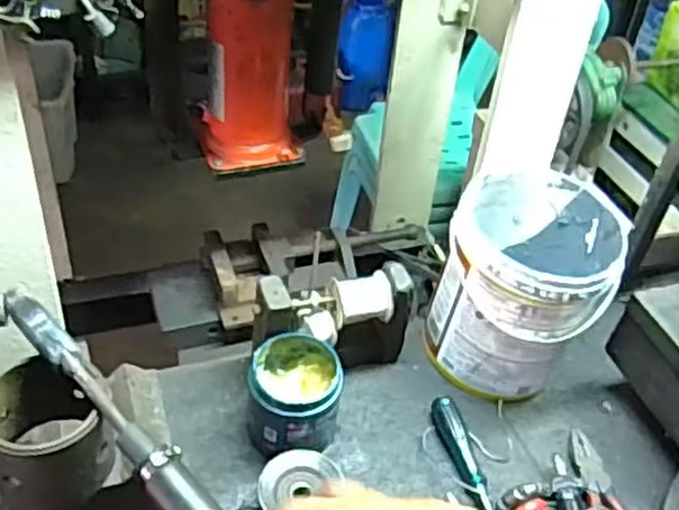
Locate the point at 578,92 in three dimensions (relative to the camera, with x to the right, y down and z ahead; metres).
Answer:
(0.348, -0.237, 1.113)

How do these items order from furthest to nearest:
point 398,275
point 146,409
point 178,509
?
point 398,275, point 146,409, point 178,509

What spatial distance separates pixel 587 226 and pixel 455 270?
164mm

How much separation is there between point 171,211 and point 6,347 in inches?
67.43

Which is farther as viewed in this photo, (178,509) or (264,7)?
(264,7)

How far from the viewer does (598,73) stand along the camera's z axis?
1180 mm

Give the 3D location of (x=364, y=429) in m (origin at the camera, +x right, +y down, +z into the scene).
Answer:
(0.027, 0.188, 0.835)

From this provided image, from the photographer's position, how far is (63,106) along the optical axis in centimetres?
241.2

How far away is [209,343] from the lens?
1.142m

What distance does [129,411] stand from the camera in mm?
722

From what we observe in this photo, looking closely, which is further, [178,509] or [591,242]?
[591,242]

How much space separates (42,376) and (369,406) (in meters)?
0.375

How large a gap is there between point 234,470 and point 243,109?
1.404 feet

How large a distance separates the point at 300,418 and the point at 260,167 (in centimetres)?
35.9

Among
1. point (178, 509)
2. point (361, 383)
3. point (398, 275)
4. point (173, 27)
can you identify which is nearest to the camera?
point (178, 509)

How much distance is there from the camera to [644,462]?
0.843 m

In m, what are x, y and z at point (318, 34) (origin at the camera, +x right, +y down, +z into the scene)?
(-0.027, -0.288, 0.990)

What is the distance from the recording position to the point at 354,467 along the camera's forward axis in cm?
80.5

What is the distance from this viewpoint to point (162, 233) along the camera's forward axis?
2454 millimetres

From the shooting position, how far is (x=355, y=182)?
80.80 inches

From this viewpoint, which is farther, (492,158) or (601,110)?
(601,110)

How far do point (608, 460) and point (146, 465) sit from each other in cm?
52.7

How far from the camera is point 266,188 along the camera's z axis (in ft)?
7.717
